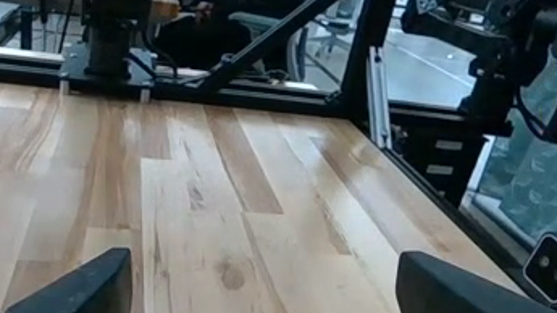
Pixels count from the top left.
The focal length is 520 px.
[request] Depth-wise, the surface at (123, 302) or the surface at (302, 233): which comes first?
[reply] surface at (123, 302)
[request] Give me the depth of the surface at (546, 300). (Unit: mm) A rough figure will do.
[reply] 435
[request] What is the direct line distance between the surface at (302, 233) and the surface at (99, 186) in mm? A rough figure will do.
[reply] 192
